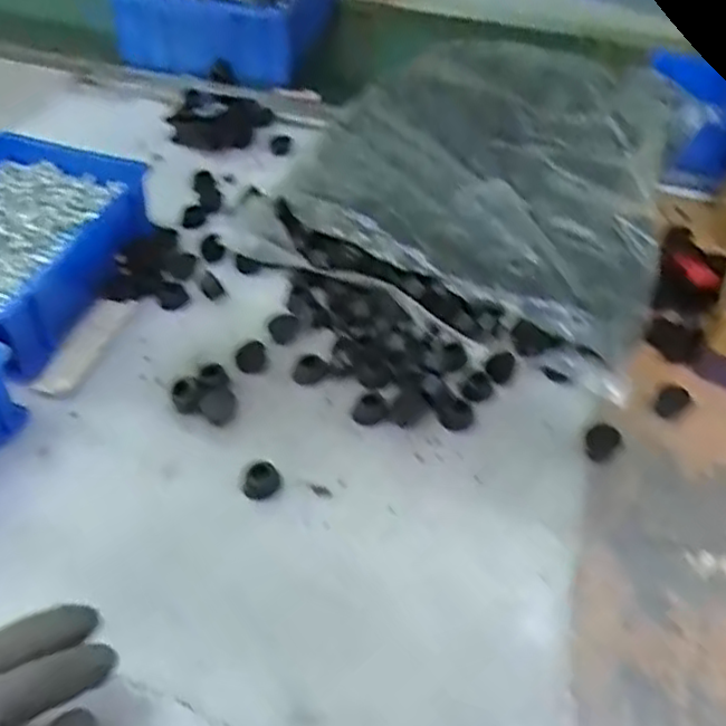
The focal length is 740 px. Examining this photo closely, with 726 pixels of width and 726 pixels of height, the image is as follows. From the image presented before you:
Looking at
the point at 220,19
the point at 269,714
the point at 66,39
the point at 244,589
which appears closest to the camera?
the point at 269,714

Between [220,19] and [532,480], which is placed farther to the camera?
[220,19]

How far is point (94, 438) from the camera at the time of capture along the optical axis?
0.483 meters

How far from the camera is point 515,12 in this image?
3.834 ft

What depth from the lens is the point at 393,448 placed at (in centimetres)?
47.9

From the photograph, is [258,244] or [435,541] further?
[258,244]

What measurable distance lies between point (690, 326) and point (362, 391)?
0.253 meters

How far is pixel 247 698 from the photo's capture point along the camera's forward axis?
1.225ft

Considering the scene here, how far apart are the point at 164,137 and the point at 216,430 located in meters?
0.409

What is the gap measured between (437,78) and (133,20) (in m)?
0.351

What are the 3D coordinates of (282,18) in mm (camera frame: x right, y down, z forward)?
(-87, -372, 795)

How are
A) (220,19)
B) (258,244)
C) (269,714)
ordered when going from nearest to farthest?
(269,714) < (258,244) < (220,19)

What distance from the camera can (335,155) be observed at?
0.645 meters

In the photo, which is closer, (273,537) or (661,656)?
(661,656)

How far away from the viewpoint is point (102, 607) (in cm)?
40.2

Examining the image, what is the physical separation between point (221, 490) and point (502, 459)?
0.586ft

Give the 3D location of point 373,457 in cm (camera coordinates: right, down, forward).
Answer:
(0.7, 6.1, 47.4)

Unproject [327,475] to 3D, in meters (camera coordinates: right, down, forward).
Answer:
(-0.022, 0.071, 0.465)

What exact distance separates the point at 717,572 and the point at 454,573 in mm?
154

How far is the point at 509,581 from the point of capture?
41.6cm

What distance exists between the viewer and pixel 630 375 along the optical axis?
0.514 meters

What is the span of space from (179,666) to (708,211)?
0.600m

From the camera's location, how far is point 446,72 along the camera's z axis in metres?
0.750
